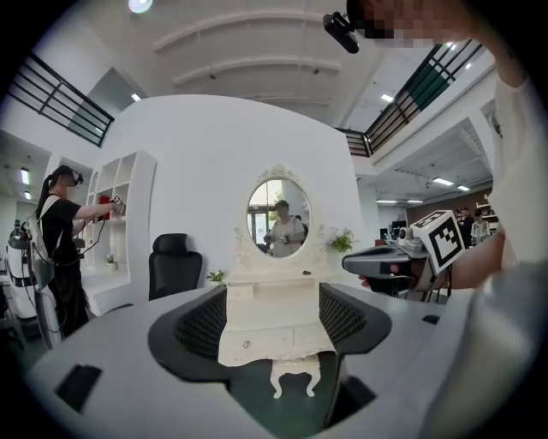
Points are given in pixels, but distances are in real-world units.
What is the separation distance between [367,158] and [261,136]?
3.048 m

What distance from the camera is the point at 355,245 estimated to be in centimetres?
89.9

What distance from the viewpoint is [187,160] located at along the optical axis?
102.2cm

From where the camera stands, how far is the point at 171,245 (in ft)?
2.672

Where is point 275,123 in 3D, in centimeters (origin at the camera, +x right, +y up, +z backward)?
(1.6, 87.4, -102.8)

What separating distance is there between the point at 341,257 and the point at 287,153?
2.942 feet

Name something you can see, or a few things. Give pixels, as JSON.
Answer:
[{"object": "small knob", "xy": [247, 345]}]

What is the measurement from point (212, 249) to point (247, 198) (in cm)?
48.5

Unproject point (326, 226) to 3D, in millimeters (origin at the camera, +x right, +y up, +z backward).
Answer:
(383, -54, -893)

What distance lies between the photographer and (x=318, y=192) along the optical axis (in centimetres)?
93.8

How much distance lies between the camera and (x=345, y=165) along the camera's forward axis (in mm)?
1000

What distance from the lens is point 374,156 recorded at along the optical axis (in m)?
2.466

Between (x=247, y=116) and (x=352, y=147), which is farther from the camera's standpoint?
(x=352, y=147)

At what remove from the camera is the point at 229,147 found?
3.292 ft

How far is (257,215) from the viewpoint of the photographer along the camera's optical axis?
92.6cm

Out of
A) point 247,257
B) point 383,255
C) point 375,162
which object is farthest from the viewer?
point 375,162

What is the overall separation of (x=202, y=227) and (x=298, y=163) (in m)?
0.919

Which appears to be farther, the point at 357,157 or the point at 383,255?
the point at 357,157
